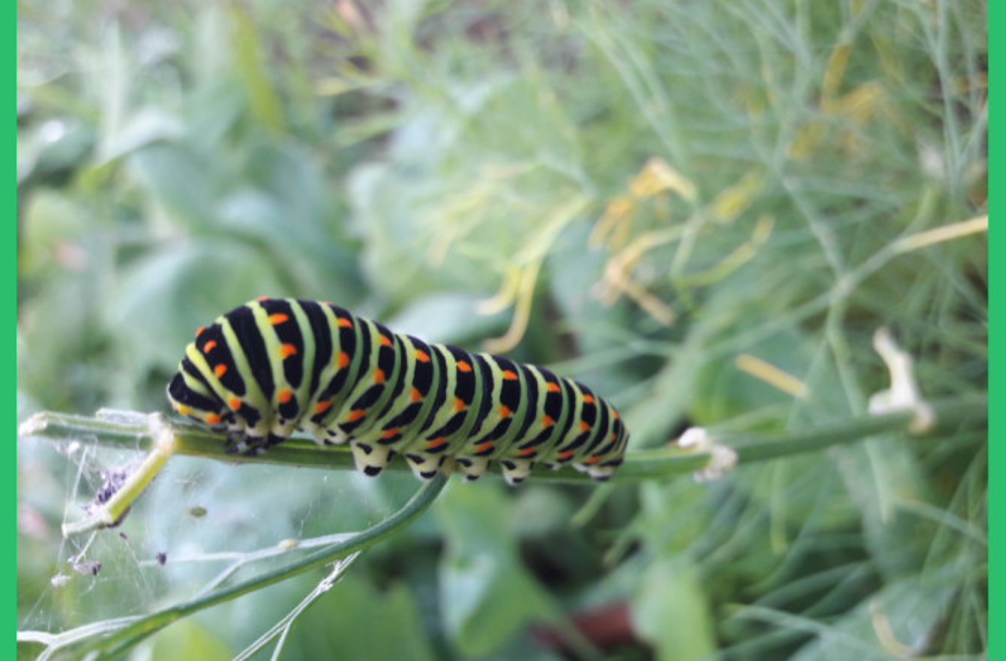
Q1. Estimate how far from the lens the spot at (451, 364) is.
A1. 9.2 centimeters.

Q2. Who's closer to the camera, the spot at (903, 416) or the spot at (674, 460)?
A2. The spot at (674, 460).

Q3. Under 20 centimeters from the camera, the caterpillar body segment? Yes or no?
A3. Yes.

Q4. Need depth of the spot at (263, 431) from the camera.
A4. 8.2 centimeters.

